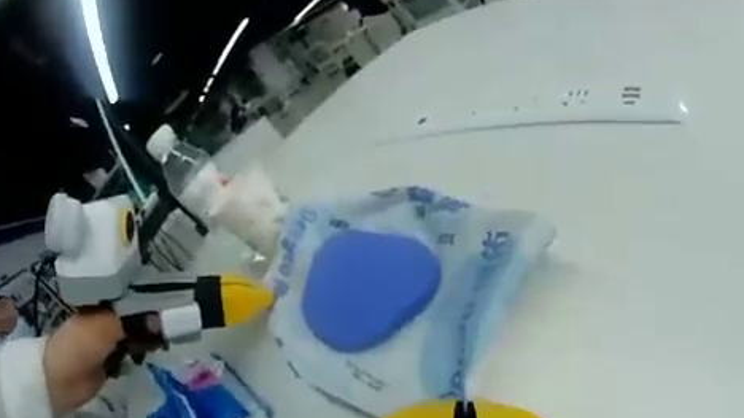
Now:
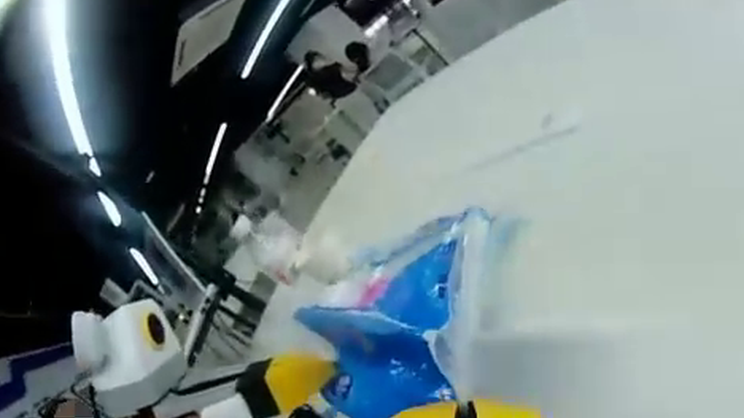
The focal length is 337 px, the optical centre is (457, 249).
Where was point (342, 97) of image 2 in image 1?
[371, 16]
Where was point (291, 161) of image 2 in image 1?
[304, 69]
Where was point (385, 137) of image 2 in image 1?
[396, 60]
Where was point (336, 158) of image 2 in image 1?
[348, 75]
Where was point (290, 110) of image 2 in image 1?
[318, 19]
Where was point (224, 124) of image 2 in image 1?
[246, 20]
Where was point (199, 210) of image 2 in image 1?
[202, 99]
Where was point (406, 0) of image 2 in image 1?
out of view
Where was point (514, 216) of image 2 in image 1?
[552, 243]
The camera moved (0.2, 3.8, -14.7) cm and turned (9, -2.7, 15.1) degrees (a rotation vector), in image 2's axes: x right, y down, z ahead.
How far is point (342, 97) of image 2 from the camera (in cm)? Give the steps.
In image 1: (371, 16)
Lens distortion: too large to triangulate
Estimated depth ≈ 338.4 cm
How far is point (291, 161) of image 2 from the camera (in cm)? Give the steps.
In image 1: (304, 69)
Lens distortion: too large to triangulate
Estimated depth ≈ 483.6 cm
